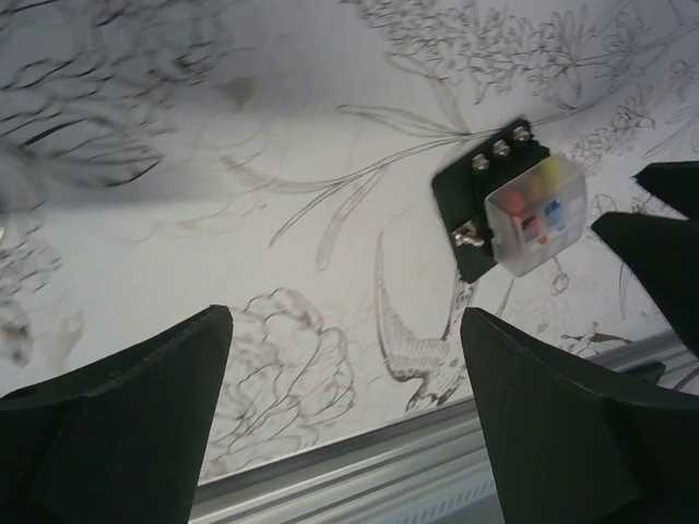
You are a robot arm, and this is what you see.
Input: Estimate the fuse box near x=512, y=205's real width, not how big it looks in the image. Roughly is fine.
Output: 8 cm, roughly.
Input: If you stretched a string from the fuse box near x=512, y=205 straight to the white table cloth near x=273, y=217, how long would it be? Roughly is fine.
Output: About 13 cm apart.
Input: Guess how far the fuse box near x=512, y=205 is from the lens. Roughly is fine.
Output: About 23 cm from the camera.
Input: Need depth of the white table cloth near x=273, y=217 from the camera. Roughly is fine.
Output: Roughly 20 cm.
